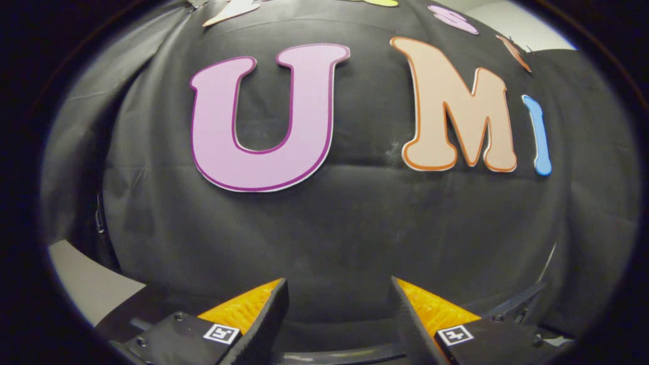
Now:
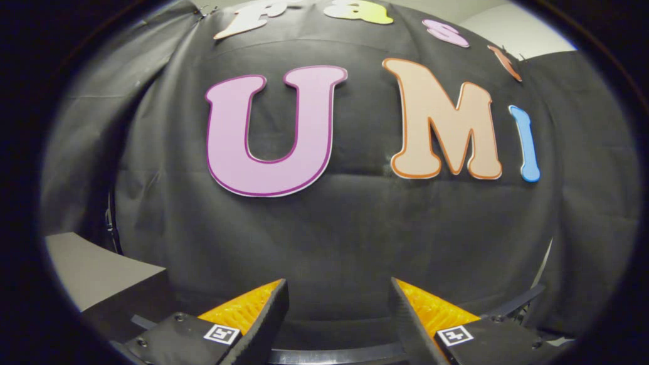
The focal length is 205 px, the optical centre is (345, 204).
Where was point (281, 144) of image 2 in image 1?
[273, 131]
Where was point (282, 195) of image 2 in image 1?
[277, 189]
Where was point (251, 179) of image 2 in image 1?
[240, 171]
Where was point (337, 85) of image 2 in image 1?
[338, 64]
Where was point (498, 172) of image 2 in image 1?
[513, 164]
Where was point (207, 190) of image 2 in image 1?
[194, 186]
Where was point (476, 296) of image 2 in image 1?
[480, 296]
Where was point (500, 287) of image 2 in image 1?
[506, 285]
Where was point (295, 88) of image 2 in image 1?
[289, 68]
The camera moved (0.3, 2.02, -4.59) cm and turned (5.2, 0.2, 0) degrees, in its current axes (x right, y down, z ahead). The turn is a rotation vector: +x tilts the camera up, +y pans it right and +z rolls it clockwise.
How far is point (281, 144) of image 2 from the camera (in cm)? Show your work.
In image 1: (273, 131)
Lens distortion: too large to triangulate
Estimated depth: about 35.4 cm
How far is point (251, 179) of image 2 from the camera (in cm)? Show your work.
In image 1: (240, 171)
Lens distortion: too large to triangulate
Estimated depth: about 35.2 cm
